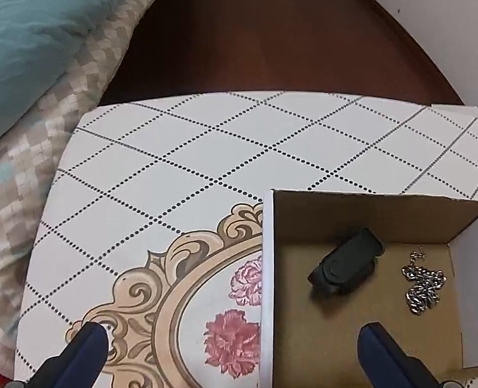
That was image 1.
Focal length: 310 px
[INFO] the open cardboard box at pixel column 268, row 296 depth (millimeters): 145
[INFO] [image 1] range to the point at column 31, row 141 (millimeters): 306
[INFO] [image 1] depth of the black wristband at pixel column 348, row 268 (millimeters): 167
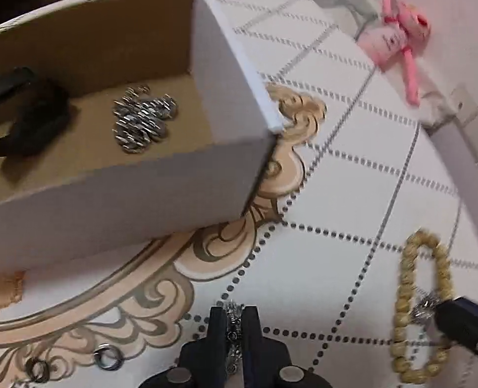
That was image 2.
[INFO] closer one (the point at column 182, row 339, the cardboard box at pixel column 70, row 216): cardboard box at pixel column 70, row 216
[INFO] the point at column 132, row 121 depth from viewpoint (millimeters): 169
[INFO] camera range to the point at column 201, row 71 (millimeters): 174
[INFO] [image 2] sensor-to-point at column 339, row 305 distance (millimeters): 144
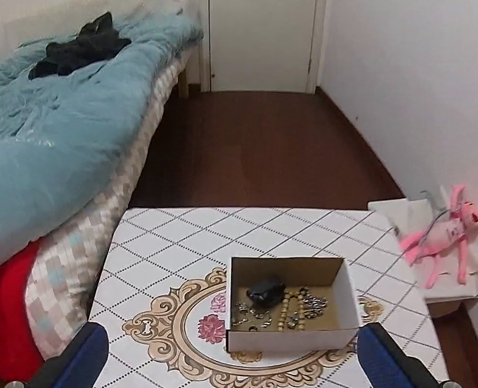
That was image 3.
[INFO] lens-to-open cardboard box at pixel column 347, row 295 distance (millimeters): 397
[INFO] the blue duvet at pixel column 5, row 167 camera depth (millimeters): 431
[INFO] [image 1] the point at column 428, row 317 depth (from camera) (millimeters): 193
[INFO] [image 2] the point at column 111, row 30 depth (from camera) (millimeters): 148
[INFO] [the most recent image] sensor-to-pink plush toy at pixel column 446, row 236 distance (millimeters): 809
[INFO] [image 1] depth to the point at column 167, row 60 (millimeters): 1149
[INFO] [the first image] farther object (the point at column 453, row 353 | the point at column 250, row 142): point at column 250, row 142
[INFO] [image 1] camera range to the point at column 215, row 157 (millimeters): 284
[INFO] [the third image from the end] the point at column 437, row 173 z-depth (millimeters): 271
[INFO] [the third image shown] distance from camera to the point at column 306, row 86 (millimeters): 2371
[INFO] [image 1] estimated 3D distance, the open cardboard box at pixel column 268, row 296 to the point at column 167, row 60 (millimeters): 1213
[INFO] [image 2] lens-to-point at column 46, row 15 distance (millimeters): 120
